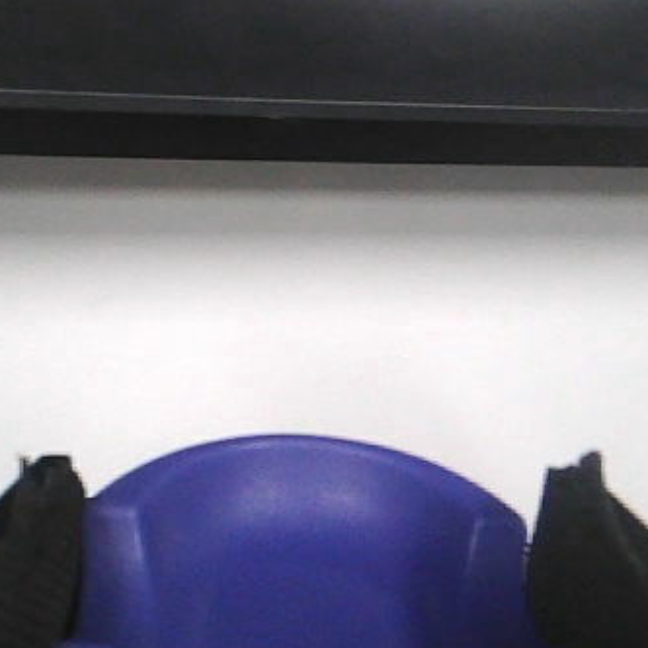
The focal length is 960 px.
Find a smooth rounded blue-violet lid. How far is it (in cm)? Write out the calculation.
Pixel: (301, 598)
Edge pixels: (81, 599), (524, 599)
Span in the image = 524 - 81 = 443 px
Physical span ≈ 5.1 cm
Distance = focal length * physical span / span in the image = 960 * 5.1 / 443 = 11.1 cm
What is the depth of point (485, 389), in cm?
45.8
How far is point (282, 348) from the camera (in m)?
0.43
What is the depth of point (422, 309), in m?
0.44
